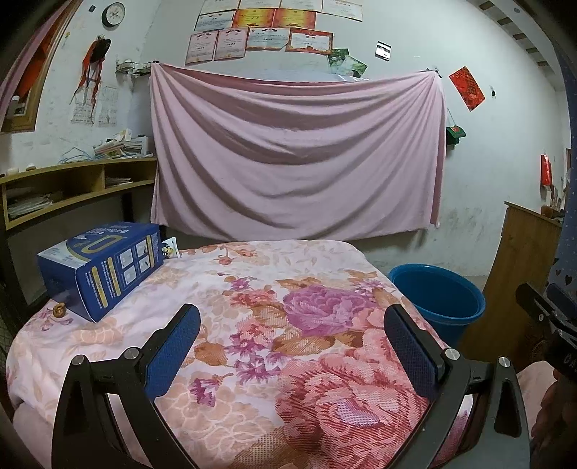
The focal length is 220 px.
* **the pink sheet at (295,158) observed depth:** 114.0 centimeters
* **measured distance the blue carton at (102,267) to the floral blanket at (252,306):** 19.5 centimeters
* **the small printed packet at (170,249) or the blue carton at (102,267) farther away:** the small printed packet
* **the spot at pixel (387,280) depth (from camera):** 35.6 centimeters
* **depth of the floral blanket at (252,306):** 25.6 centimeters
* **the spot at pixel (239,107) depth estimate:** 102.6 centimeters
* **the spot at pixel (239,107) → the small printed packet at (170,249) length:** 99.5 centimeters
